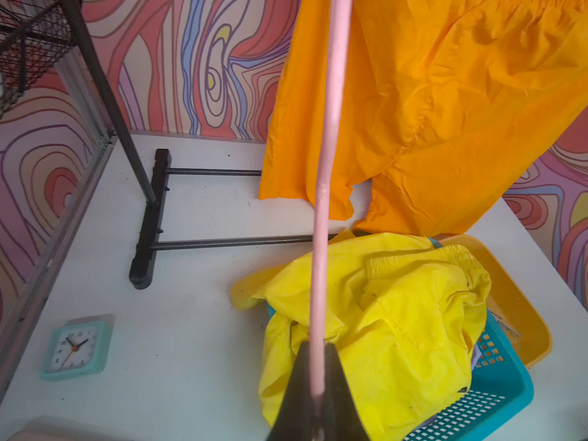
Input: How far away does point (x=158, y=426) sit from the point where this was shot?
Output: 35 centimeters
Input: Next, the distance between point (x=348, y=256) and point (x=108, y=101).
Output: 40 centimeters
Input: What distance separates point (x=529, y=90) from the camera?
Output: 30 centimeters
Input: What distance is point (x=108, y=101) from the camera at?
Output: 35 centimeters
